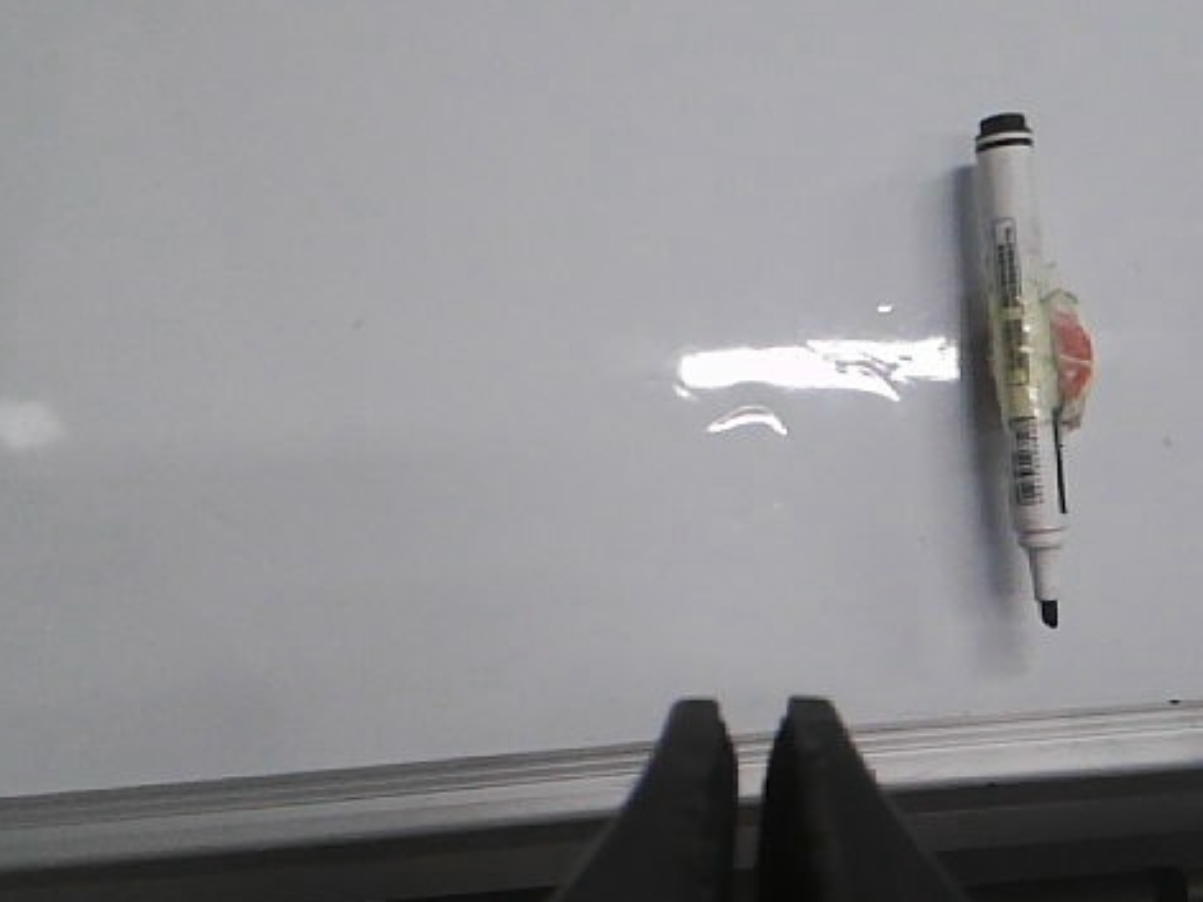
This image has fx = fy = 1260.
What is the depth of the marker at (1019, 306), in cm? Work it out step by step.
Physical size ≈ 13.8 cm
Opposite edges: (1002, 116), (1050, 628)
Apparent size = √((1050 − 1002)² + (628 − 116)²) = 514 px
Depth = focal length × physical size ÷ apparent size = 1260 × 13.8 ÷ 514 = 33.8 cm
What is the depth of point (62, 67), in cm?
32.9
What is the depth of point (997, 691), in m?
0.358
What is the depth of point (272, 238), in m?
0.335
